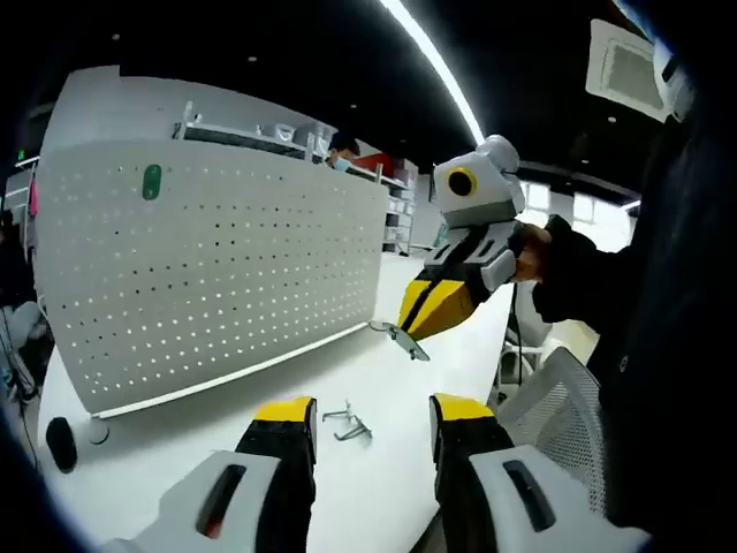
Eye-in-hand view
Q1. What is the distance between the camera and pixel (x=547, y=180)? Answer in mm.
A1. About 3963 mm from the camera.

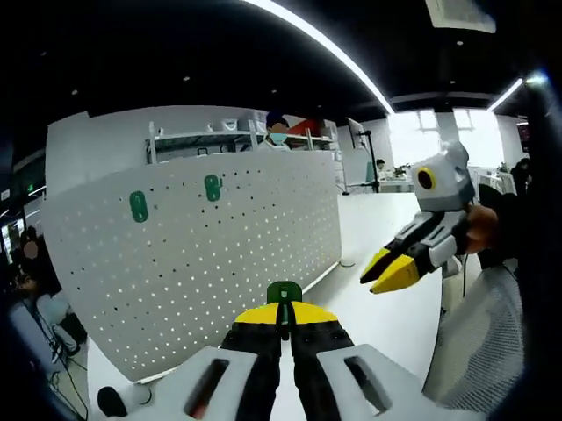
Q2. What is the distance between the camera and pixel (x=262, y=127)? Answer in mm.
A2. About 2849 mm from the camera.

